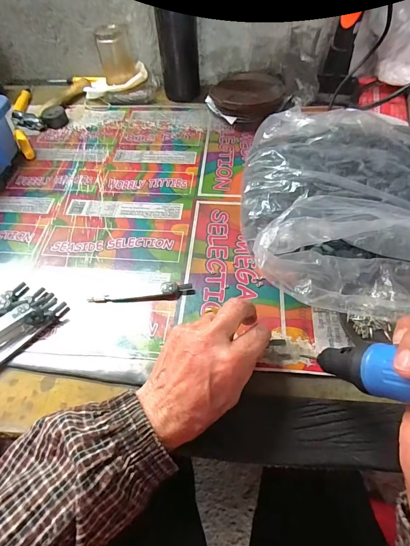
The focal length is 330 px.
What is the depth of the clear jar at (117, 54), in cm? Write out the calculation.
Edge pixels: (108, 24), (122, 84)
True size ≈ 10.9 cm
Size in pixels = sqrt((122 - 108)^2 + (84 - 24)^2) = 62 px
Distance from the camera = focal length * true size / size in pixels = 330 * 10.9 / 62 = 58.0 cm
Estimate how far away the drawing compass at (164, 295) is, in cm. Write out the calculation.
Edge pixels: (89, 299), (194, 294)
True size ≈ 11.4 cm
Size in pixels = sqrt((194 - 89)^2 + (299 - 294)^2) = 105 px
Distance from the camera = focal length * true size / size in pixels = 330 * 11.4 / 105 = 35.8 cm
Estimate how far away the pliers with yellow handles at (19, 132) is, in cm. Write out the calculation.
Edge pixels: (22, 89), (26, 159)
True size ≈ 11.9 cm
Size in pixels = sqrt((26 - 22)^2 + (159 - 89)^2) = 70 px
Distance from the camera = focal length * true size / size in pixels = 330 * 11.9 / 70 = 56.1 cm
